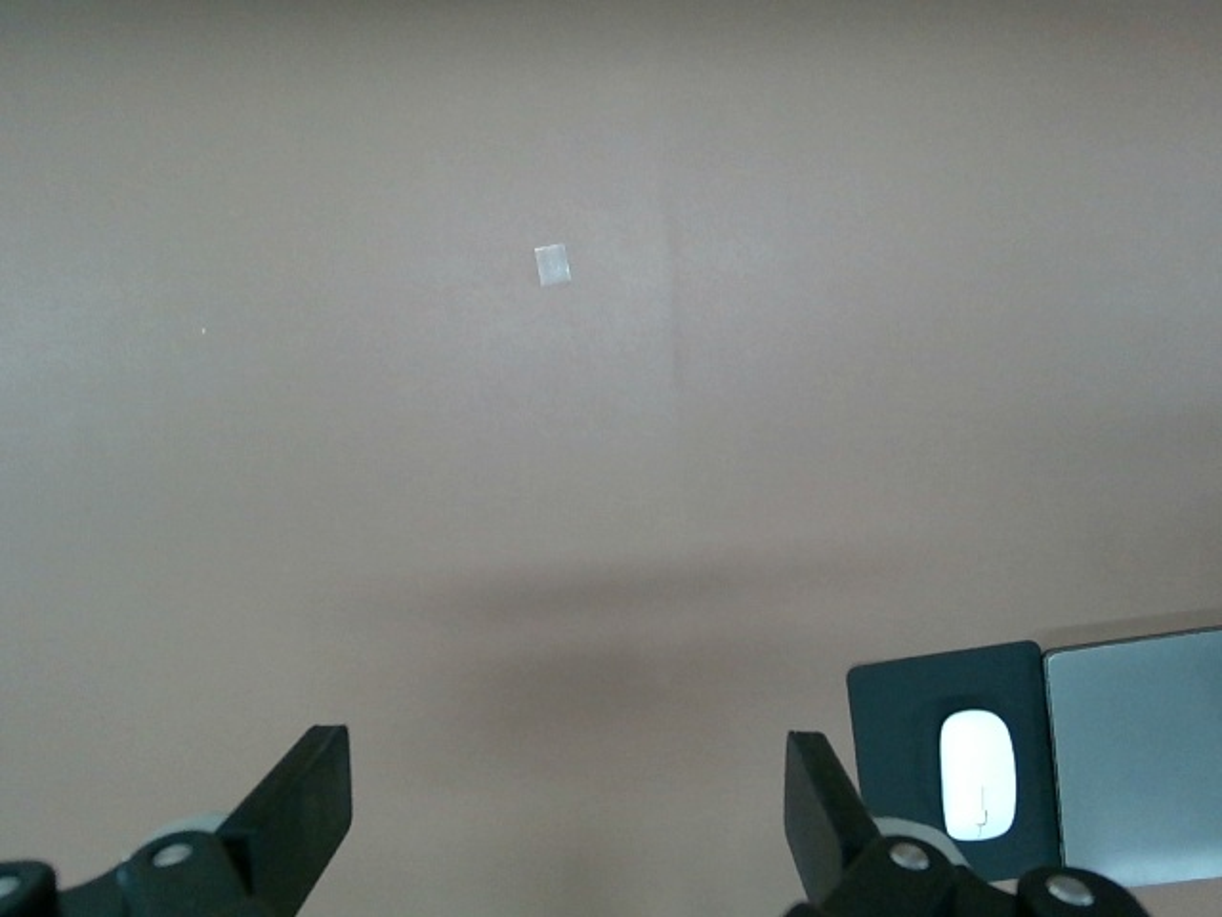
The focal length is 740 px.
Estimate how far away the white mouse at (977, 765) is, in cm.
63.2
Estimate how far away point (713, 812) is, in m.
0.626
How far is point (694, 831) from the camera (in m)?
0.627
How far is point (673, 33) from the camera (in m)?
0.569
